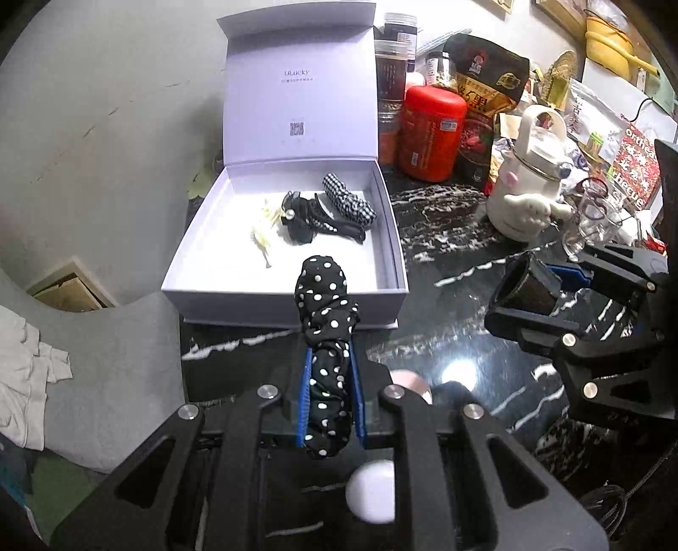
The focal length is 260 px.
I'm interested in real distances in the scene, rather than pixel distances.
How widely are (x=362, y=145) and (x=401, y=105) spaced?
0.384ft

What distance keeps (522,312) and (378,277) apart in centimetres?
18.4

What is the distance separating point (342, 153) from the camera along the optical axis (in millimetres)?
336

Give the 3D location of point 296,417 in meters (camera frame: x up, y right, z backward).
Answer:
(-0.045, -0.010, -0.071)

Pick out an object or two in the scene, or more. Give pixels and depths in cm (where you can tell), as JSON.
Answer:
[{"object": "red canister", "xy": [430, 131], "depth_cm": 33.0}, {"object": "pale yellow clip", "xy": [266, 224], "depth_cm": 32.1}, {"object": "open white box", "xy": [279, 297], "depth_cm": 20.8}, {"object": "white cartoon-shaped bottle", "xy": [527, 186], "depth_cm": 24.3}, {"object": "glass cup", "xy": [593, 216]}]

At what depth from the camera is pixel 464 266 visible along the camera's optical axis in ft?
0.953

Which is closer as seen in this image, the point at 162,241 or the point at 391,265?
the point at 391,265

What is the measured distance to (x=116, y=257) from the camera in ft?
1.731

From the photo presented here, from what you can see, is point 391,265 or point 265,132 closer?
point 391,265

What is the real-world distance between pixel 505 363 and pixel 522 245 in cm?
20.1

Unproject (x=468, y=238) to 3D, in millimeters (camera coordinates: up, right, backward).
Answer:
(46, 189, -322)

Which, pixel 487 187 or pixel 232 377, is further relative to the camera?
pixel 487 187

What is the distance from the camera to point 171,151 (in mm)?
418

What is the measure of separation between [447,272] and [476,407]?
243 mm

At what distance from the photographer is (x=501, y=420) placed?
175 mm

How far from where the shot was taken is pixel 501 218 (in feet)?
0.990

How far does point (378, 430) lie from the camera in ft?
0.217

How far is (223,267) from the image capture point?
29.5 centimetres
